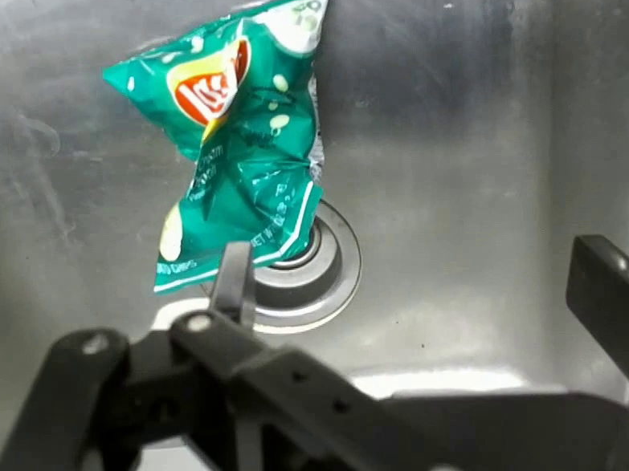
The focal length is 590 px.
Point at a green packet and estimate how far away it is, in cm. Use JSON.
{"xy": [255, 129], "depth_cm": 30.0}
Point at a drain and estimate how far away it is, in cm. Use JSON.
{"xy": [320, 297], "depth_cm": 41.8}
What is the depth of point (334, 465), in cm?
7.7
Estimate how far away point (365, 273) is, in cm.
39.8
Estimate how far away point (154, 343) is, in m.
0.113
